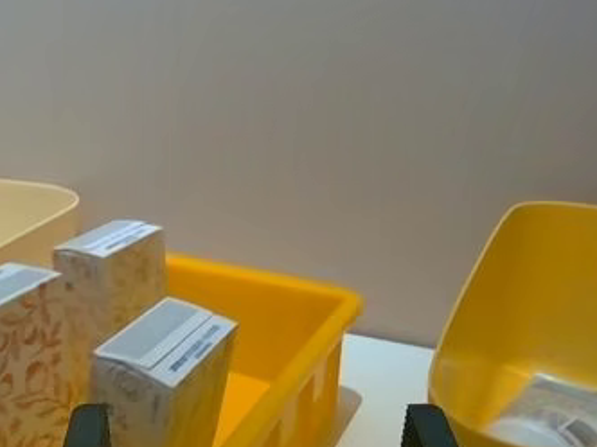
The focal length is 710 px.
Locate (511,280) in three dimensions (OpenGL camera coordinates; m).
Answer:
(0.129, -0.036, -0.447)

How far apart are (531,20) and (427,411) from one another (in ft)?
1.109

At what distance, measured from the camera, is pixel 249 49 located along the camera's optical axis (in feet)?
1.616

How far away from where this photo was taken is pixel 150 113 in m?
0.528

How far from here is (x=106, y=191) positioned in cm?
55.8

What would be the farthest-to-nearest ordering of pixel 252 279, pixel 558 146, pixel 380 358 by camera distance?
pixel 380 358 → pixel 558 146 → pixel 252 279

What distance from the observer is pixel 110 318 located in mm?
365

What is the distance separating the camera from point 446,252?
49.4cm

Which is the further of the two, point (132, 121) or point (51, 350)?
point (132, 121)

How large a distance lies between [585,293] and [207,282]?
0.234m

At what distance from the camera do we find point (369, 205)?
500 mm

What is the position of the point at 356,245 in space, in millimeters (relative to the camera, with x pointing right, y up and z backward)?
(40, -16, -511)

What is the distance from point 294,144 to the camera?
0.503 meters

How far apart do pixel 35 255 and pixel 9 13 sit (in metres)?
0.199

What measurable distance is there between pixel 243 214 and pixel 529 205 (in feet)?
0.648

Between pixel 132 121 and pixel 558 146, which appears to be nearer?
pixel 558 146

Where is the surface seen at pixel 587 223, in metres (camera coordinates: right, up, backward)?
(0.172, -0.001, -0.448)

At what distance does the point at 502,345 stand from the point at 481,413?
0.193 ft

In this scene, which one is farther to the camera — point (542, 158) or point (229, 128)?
point (229, 128)

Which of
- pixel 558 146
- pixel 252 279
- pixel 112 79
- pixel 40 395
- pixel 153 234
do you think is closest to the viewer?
pixel 40 395

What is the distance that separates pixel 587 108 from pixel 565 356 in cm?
15.5

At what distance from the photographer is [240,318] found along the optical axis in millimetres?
435

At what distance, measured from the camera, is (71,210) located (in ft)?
1.693
